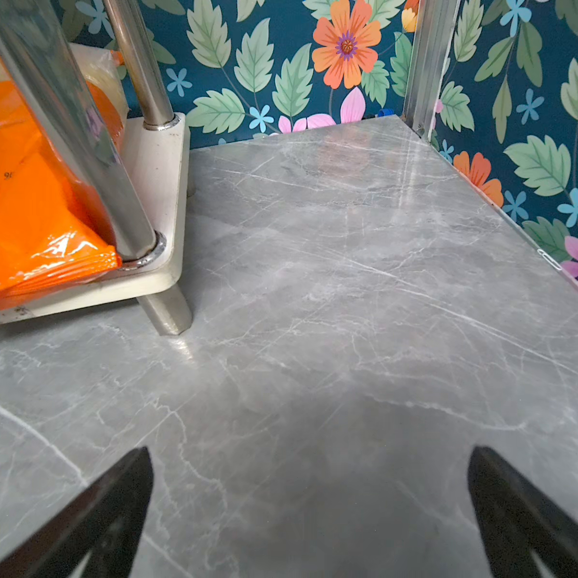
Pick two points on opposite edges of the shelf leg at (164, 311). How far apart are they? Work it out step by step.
Actual size ≈ 2.5 cm
Endpoints: (150, 320), (186, 300)
Size in the image = √((186 − 150)² + (320 − 300)²) = 41 px
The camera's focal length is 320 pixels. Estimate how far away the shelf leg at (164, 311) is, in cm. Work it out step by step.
Depth = focal length × actual size ÷ size in the image = 320 × 2.5 ÷ 41 = 19.5 cm
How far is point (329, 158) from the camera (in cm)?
36.4
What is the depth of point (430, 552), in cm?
8.3
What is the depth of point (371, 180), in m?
0.331
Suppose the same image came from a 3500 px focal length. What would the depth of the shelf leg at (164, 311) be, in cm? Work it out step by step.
Depth = focal length × actual size ÷ size in the image = 3500 × 2.5 ÷ 41 = 213.4 cm
